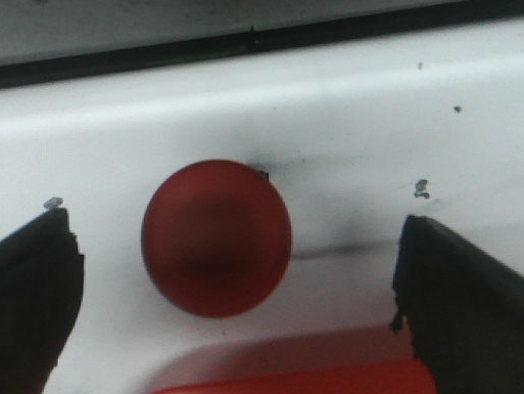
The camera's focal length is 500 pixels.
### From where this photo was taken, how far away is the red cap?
Approx. 127 mm.

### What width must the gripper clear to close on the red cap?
Approx. 39 mm.

